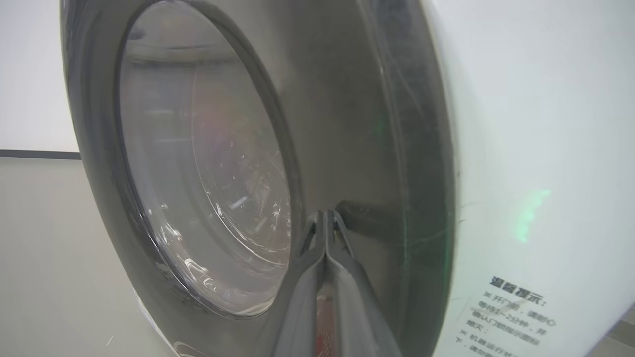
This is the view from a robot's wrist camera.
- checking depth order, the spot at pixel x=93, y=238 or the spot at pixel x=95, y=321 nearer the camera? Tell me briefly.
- Going with the spot at pixel x=95, y=321.
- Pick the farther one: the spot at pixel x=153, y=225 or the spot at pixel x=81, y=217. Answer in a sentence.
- The spot at pixel x=81, y=217 is further away.
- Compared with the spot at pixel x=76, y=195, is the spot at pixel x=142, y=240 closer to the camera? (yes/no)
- Yes
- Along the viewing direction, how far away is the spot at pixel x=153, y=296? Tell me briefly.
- 12.4 in from the camera.
